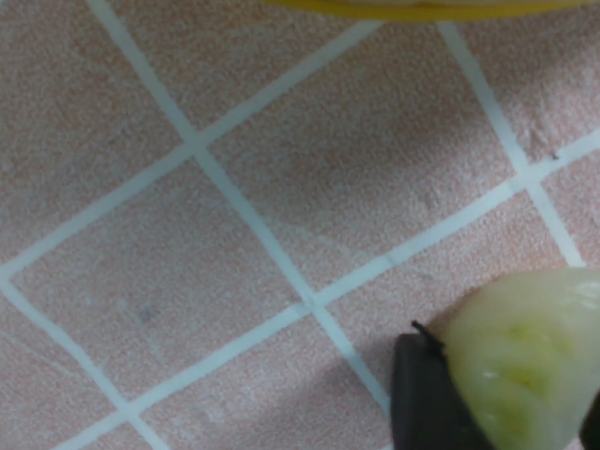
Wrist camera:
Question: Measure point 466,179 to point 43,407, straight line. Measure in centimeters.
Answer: about 10.3 cm

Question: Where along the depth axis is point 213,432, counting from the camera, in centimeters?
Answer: about 12.9 cm

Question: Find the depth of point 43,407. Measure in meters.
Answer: about 0.126 m

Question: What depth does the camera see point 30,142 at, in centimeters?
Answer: about 11.0 cm

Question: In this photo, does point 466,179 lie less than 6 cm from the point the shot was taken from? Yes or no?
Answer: no

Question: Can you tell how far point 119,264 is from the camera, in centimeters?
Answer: about 11.7 cm

